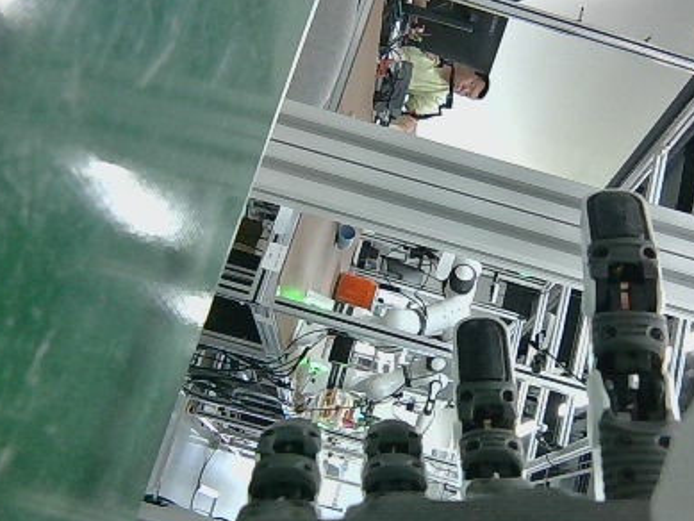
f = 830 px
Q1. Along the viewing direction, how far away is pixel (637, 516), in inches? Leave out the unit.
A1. 3.8

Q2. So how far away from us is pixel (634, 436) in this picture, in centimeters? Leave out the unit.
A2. 17.2

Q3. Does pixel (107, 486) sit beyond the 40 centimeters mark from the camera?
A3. No.

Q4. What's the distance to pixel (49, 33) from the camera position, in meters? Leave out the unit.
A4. 0.118

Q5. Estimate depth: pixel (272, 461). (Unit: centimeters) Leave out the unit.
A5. 20.6

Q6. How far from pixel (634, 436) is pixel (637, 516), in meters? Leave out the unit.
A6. 0.081

